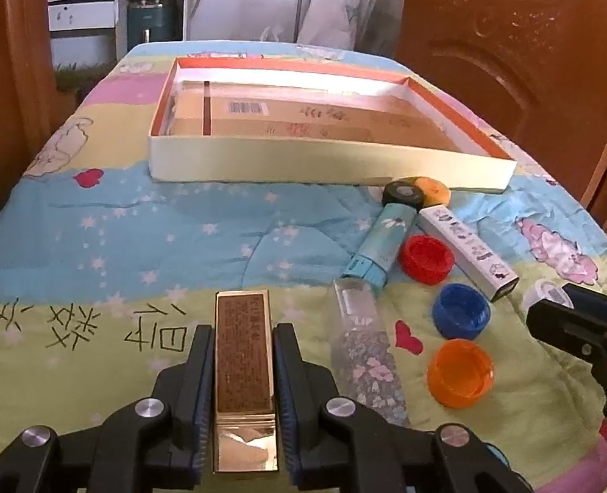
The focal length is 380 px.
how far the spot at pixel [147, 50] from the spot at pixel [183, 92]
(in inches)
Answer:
Roughly 12.0 inches in a straight line.
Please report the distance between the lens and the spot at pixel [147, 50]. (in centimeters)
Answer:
I'd estimate 54.7 centimeters.
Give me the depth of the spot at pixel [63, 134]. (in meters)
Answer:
Roughly 0.259 meters.
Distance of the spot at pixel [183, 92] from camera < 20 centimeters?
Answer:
no
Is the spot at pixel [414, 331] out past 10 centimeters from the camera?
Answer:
yes
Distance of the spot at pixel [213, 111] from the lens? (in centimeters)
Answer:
It's 31.4 centimeters away.
